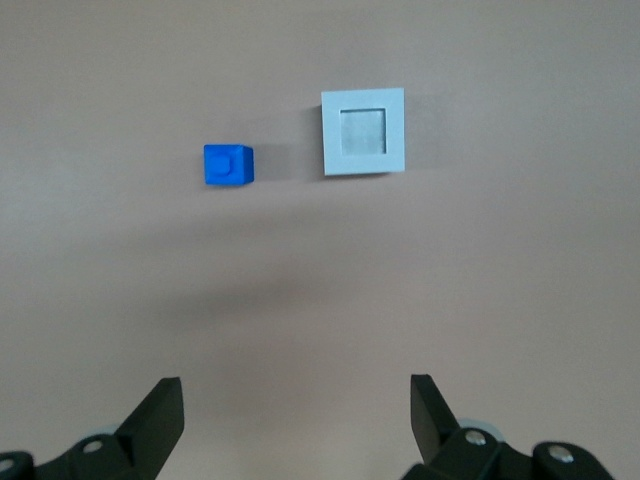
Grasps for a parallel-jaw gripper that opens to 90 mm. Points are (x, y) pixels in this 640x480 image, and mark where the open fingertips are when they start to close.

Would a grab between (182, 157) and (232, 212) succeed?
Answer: No

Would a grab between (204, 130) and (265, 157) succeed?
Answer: No

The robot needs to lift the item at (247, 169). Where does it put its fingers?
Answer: [[200, 164], [255, 164]]

